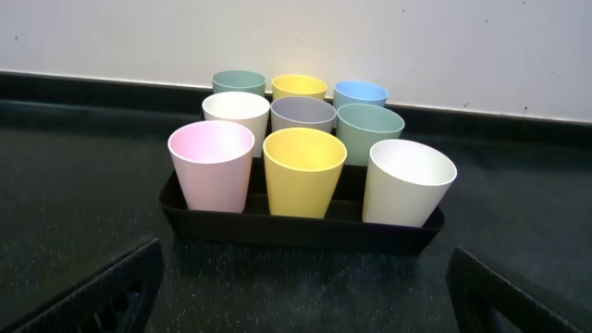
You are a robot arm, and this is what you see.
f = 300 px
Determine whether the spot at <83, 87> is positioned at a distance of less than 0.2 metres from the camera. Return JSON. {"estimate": false}
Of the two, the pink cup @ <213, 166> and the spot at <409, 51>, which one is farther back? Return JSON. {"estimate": "spot at <409, 51>"}
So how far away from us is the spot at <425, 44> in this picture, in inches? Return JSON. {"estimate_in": 17.2}
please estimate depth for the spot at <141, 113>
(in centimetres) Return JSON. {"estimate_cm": 48.3}
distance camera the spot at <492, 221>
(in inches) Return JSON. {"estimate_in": 13.5}
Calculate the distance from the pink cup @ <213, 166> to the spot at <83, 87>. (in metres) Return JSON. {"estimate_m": 0.368}
